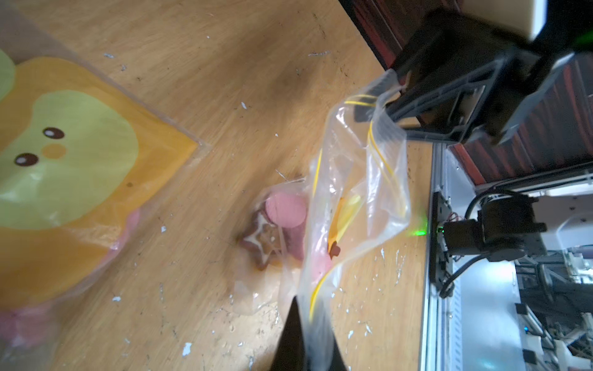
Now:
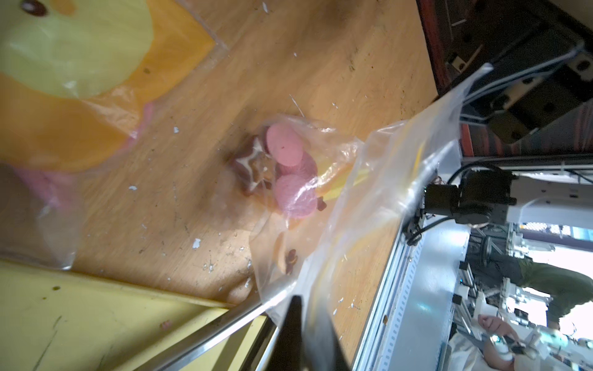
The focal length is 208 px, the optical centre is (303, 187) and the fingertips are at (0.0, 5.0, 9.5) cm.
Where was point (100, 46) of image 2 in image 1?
[86, 175]
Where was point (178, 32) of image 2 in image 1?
[162, 145]
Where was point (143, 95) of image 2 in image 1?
[126, 207]
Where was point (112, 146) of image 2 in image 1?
[91, 263]
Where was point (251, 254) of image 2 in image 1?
[252, 349]
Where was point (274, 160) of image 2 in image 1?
[279, 227]
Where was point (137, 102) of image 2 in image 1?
[119, 214]
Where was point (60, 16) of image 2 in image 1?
[49, 161]
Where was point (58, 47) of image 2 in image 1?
[44, 186]
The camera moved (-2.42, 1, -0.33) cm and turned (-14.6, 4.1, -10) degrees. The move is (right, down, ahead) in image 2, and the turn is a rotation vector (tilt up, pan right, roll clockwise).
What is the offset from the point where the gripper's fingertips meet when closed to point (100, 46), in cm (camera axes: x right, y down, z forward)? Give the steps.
Same point in image 1: (86, 175)
Lens distortion: small
Corrected for the turn = (86, 175) rotated by (14.6, -4.1, 10) degrees = (44, 70)
Disparity in x = 44 - 100 = -56 px
Pixels from centre = 44 - 303 = -259 px
Depth = (focal length * move right - pixels from centre * move ahead) / disparity = (208 * (-2.42) - (-259) * (-0.33)) / (-56) = (-503.36 - 85.47) / (-56) = -588.83 / (-56) = 10.5 cm
Right of the camera ≈ -10.3 cm
Down from the camera ≈ -6.7 cm
From the fingertips = (right, down, depth) - fingertips = (-10.3, -6.7, 10.5) - (0.0, 5.0, 9.5) = (-10.3, -11.7, 1.0) cm
Between the fingers? no
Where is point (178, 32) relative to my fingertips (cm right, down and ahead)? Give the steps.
Same point in image 1: (162, 145)
Lens distortion: small
Corrected for the turn = (162, 145) rotated by (14.6, -4.1, 10) degrees = (138, 51)
Disparity in x = 138 - 178 = -40 px
Pixels from centre = 138 - 303 = -165 px
Depth = (focal length * move right - pixels from centre * move ahead) / disparity = (208 * (-2.42) - (-165) * (-0.33)) / (-40) = (-503.36 - 54.45) / (-40) = -557.81 / (-40) = 13.9 cm
Right of the camera ≈ -8.4 cm
Down from the camera ≈ -9.7 cm
From the fingertips = (right, down, depth) - fingertips = (-8.4, -9.7, 13.9) - (0.0, 5.0, 9.5) = (-8.4, -14.7, 4.4) cm
Between the fingers? no
